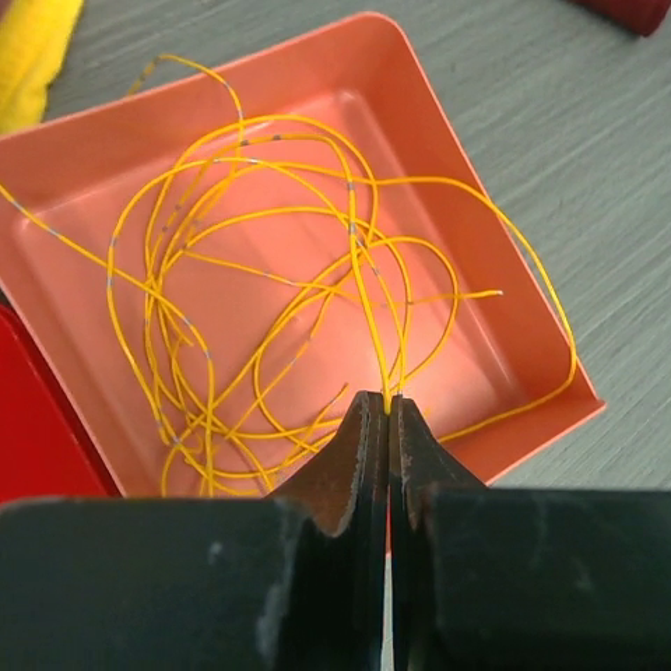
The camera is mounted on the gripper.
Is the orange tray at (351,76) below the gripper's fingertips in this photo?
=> No.
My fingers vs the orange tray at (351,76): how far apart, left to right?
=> 1.8 centimetres to the left.
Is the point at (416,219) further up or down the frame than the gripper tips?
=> Up.
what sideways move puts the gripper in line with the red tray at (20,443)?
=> 15.3 centimetres to the left.
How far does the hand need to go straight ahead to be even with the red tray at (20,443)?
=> Roughly 3.0 centimetres.
